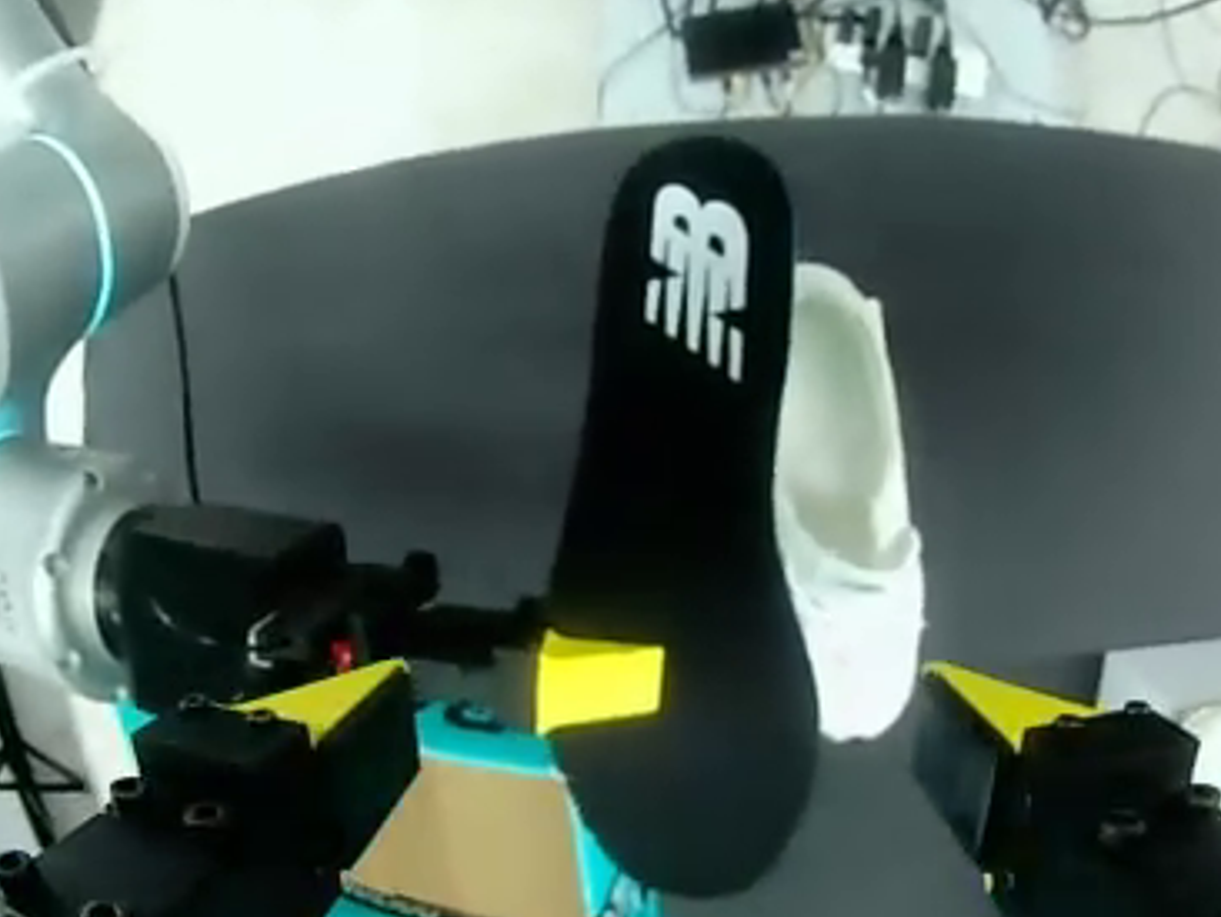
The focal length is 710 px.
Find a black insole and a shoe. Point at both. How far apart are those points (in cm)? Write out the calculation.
Black insole: at (688, 791), depth ≈ 20.7 cm
Shoe: at (875, 668), depth ≈ 37.1 cm
Difference in the image plane ≈ 11.2 cm
Depth difference = 37.1 - 20.7 = 16.4 cm
Distance = sqrt(difference in the image plane^2 + depth difference^2) = sqrt(11.2^2 + 16.4^2) = 19.9 cm
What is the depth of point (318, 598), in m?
0.189
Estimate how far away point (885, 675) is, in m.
0.386
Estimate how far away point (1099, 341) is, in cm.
41.3
